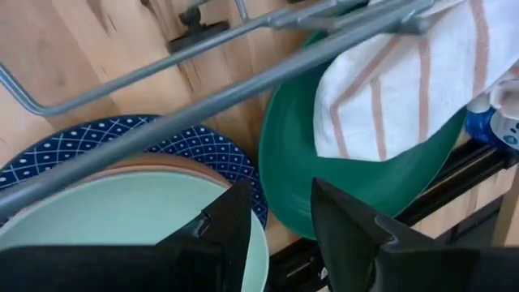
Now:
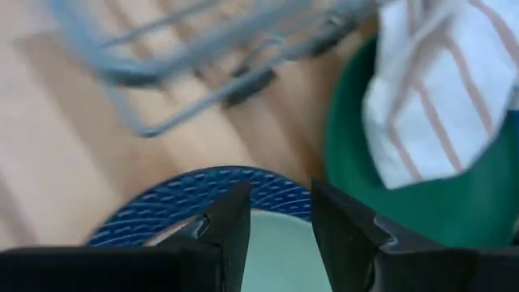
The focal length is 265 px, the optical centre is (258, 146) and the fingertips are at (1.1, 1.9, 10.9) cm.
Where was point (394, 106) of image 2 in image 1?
[345, 92]
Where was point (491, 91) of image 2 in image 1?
[440, 106]
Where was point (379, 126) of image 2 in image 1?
[325, 105]
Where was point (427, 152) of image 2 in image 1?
[361, 139]
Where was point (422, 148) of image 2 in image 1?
[357, 134]
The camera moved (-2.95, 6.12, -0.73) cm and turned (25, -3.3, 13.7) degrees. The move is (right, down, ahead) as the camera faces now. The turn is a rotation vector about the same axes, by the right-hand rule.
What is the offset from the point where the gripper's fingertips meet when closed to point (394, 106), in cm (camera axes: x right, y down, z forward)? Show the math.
In image 1: (345, 92)
Lens distortion: small
Corrected for the turn = (345, 92) rotated by (-25, 3.3, -13.7) degrees = (360, 187)
Shift in y = 187 - 106 = 81 px
Pixels from centre = 187 - 146 = 41 px
Depth = (focal length * move down - pixels from centre * move ahead) / shift = (265 * 6.12 - 41 * (-0.73)) / 81 = (1621.8 - (-29.93)) / 81 = 1651.73 / 81 = 20.4 cm
Right of the camera = (x - centre x) * depth / focal length = (394 - 258) * 20.4 / 265 = 10.5 cm
Down from the camera = (y - centre y) * depth / focal length = (106 - 146) * 20.4 / 265 = -3.1 cm
Offset = (right, down, depth) - fingertips = (10.5, -3.1, 20.4) - (1.1, 1.9, 10.9) = (9.4, -5.0, 9.5) cm
Between the fingers? no
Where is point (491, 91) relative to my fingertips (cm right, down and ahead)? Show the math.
In image 1: (440, 106)
Lens distortion: small
Corrected for the turn = (440, 106) rotated by (-25, 3.3, -13.7) degrees = (461, 177)
Shift in y = 177 - 91 = 86 px
Pixels from centre = 177 - 146 = 31 px
Depth = (focal length * move down - pixels from centre * move ahead) / shift = (265 * 6.12 - 31 * (-0.73)) / 86 = (1621.8 - (-22.63)) / 86 = 1644.43 / 86 = 19.1 cm
Right of the camera: about 17.1 cm
Down from the camera: about -4.1 cm
Offset = (right, down, depth) - fingertips = (17.1, -4.1, 19.1) - (1.1, 1.9, 10.9) = (16.0, -6.0, 8.2) cm
Between the fingers? no
